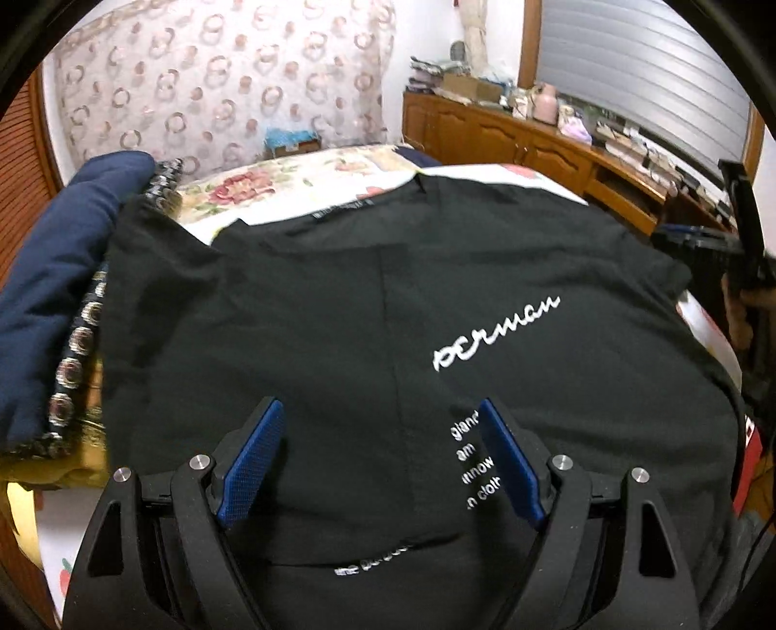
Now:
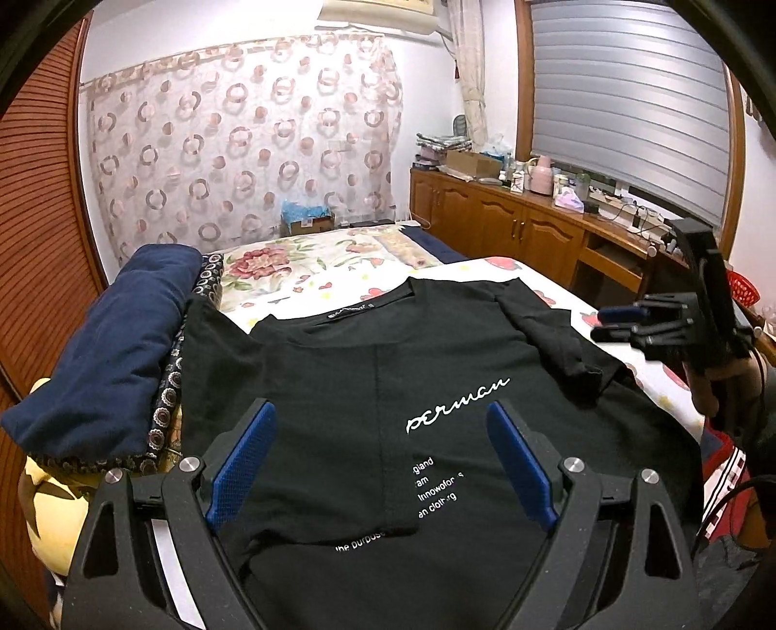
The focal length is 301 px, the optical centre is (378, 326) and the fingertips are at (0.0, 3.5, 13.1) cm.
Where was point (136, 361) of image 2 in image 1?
[35, 294]
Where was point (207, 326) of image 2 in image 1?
[143, 232]
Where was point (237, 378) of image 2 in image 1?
[181, 300]
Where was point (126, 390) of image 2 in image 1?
[19, 339]
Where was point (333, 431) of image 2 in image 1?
[321, 371]
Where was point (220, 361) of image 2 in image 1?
[157, 278]
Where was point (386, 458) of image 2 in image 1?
[407, 414]
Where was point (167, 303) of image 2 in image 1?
[96, 213]
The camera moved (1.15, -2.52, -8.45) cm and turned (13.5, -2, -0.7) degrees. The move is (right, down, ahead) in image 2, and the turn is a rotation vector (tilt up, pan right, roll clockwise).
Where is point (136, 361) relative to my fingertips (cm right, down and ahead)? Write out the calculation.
In image 1: (35, 294)
Lens distortion: too large to triangulate
Depth by eye ~ 16.0 cm
Right of the camera ~ -17.1 cm
Down from the camera ~ 2.5 cm
From the fingertips = (right, down, depth) - fingertips = (-17.1, 2.5, 16.0) - (0.0, 3.5, 13.1) = (-17.1, -1.0, 2.9) cm
Would closing now pinch that exact spot? no
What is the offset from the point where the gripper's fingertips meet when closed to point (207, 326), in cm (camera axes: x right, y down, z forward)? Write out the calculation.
In image 1: (143, 232)
Lens distortion: too large to triangulate
Depth by eye ~ 23.7 cm
Right of the camera ~ -15.2 cm
Down from the camera ~ 0.0 cm
From the fingertips = (right, down, depth) - fingertips = (-15.2, 0.0, 23.7) - (0.0, 3.5, 13.1) = (-15.2, -3.5, 10.6) cm
Would closing now pinch that exact spot? no
